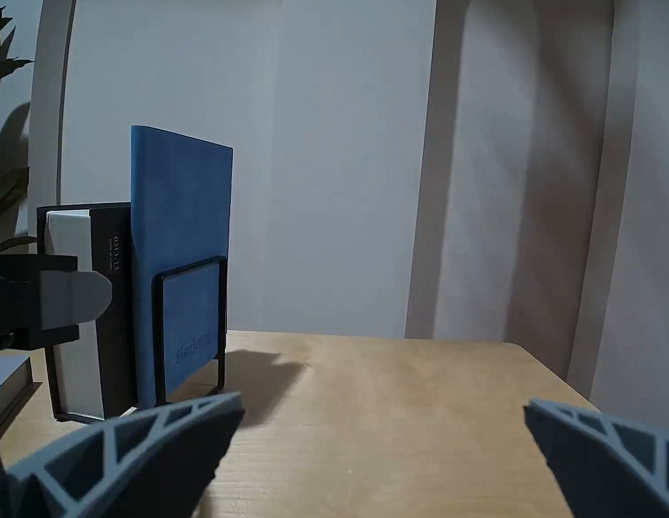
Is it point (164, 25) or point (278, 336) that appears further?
point (164, 25)

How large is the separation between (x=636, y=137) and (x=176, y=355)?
67.37 inches

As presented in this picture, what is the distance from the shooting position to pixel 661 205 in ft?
4.765

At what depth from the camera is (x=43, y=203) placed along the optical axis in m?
1.473

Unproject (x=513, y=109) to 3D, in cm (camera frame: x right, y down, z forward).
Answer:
(68.1, -58.5, 159.1)

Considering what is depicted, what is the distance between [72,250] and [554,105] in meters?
1.775

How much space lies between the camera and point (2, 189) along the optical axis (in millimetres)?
1290

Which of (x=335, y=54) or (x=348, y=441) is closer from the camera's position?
(x=348, y=441)

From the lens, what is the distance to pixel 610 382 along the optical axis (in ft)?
5.025

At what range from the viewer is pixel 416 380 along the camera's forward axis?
499 mm

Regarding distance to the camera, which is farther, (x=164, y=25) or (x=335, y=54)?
(x=164, y=25)

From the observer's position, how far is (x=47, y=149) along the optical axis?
146.5cm

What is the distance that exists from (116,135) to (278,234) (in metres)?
0.709

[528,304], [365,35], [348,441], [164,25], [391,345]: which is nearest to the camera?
[348,441]

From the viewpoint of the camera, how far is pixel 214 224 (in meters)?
0.419

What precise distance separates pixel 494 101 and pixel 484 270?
65.8 centimetres

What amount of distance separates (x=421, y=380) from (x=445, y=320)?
1244 mm

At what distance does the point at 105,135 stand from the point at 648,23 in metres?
2.040

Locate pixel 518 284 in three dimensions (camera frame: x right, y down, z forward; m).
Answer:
(0.742, 0.100, 1.683)

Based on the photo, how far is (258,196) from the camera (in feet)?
5.260

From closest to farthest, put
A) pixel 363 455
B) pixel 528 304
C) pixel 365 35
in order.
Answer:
1. pixel 363 455
2. pixel 365 35
3. pixel 528 304

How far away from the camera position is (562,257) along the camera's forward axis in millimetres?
1673

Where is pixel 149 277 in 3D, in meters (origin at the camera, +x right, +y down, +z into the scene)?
(-0.137, 0.013, 0.321)
